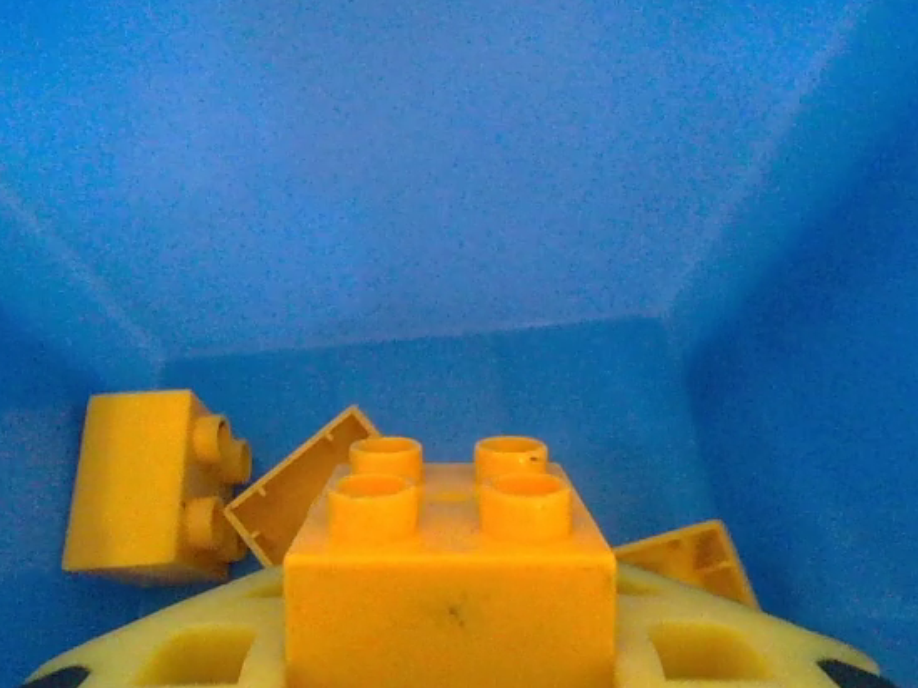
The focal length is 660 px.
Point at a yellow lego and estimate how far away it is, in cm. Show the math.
Pixel: (161, 465)
Edges: (78, 480), (229, 492)
Size in the image = √((229 - 78)² + (492 - 480)²) = 151 px
True size ≈ 2.9 cm
Depth = focal length × true size / size in the image = 660 × 2.9 / 151 = 12.7 cm
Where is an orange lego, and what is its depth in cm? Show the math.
Pixel: (449, 593)
Edges: (286, 591), (615, 591)
Size in the image = 615 - 286 = 329 px
True size ≈ 2.7 cm
Depth = focal length × true size / size in the image = 660 × 2.7 / 329 = 5.4 cm
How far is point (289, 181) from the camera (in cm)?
10.6
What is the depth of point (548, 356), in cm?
15.3
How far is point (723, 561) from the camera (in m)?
0.121
